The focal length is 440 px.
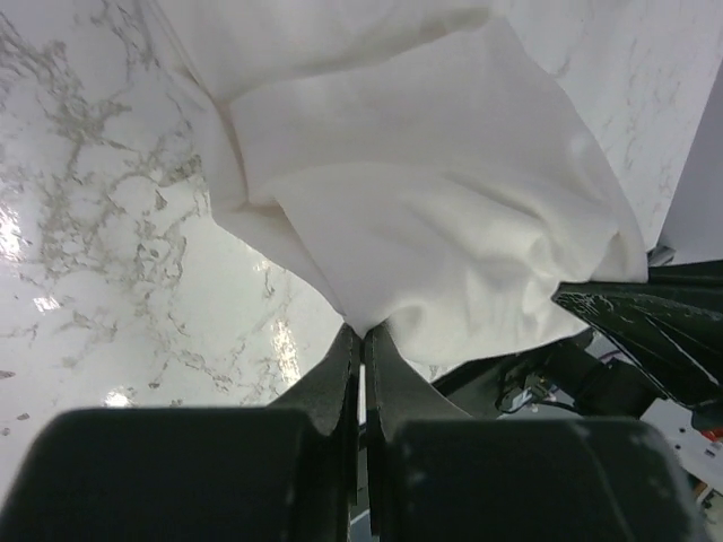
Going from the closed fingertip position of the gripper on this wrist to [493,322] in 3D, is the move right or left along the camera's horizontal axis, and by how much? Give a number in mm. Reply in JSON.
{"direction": "right", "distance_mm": 55}

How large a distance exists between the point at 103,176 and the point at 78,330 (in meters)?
0.092

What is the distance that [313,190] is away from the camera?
0.208 metres

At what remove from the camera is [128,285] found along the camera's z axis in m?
0.256

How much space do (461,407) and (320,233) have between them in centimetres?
44.3

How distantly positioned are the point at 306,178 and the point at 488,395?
1.519 ft

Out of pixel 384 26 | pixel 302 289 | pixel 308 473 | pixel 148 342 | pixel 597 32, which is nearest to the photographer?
pixel 308 473

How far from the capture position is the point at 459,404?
0.544 metres

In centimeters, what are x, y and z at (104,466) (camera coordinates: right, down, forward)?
(-1.9, 1.4, 3.1)

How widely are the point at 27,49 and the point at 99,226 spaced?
0.085 metres

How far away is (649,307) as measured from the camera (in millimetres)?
195

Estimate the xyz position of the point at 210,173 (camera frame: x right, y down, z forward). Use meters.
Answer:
(-0.085, -0.054, 0.237)

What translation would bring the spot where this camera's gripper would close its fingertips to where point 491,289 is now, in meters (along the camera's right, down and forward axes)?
(0.053, -0.012, 0.033)

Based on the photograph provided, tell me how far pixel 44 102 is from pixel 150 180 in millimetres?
56

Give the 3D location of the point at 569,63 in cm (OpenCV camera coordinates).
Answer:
(17.5, -18.1, 37.9)

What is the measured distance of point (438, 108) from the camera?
0.253m

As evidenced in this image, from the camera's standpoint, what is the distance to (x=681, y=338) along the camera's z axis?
195 millimetres

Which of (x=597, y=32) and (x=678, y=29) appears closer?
(x=597, y=32)

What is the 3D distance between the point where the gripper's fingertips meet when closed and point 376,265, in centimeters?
2.2

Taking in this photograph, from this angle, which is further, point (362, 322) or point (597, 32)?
point (597, 32)

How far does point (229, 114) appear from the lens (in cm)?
23.6

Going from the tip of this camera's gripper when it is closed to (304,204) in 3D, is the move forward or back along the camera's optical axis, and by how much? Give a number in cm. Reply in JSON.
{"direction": "forward", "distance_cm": 5.5}

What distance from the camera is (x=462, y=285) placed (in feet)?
0.550

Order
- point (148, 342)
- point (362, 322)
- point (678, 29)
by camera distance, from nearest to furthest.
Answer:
point (362, 322)
point (148, 342)
point (678, 29)

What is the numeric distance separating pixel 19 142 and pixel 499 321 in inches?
9.07

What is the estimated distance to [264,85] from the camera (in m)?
0.235
